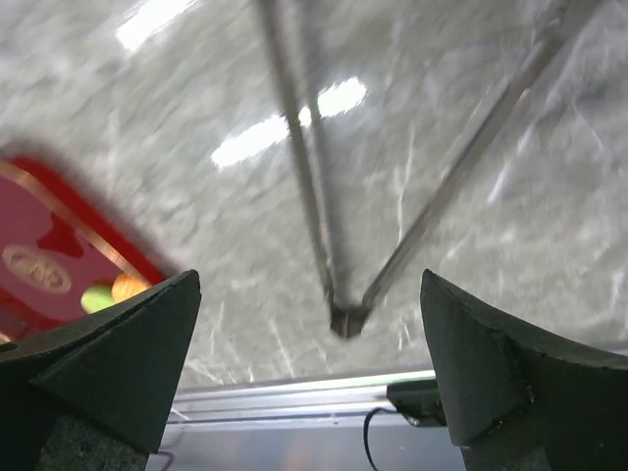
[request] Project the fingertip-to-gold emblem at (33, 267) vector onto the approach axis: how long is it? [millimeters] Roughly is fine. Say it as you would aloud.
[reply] Ninety-six millimetres.
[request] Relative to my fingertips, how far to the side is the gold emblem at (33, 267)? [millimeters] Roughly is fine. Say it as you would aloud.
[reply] Left: two hundred thirty-one millimetres.
